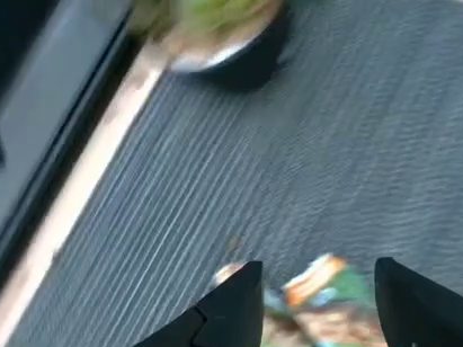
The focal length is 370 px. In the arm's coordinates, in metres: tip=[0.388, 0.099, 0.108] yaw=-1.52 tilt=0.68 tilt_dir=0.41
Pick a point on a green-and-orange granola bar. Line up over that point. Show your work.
Green-and-orange granola bar: at (317, 321)
Spot straight below the gripper: (351, 289)
Offset right in the image ≈ -0.019 m
Offset up in the image ≈ -0.017 m
Image right, in the arm's axes = (cos(yaw), sin(yaw)) = (cos(-1.52), sin(-1.52)) = (0.051, -0.999)
Image up, in the arm's axes = (-sin(yaw), cos(yaw)) = (0.999, 0.051)
Move = offset right × image right + offset up × image up = -0.019 × (0.051, -0.999) + (-0.017) × (0.999, 0.051) = (-0.018, 0.018) m
New position = tip + move = (0.388, 0.099) + (-0.018, 0.018) = (0.370, 0.117) m
Distance to move = √((-0.018)² + 0.018²) = 0.025 m
Lined up before the move (within 0.02 m)? 0.025 ≥ 0.02, so no
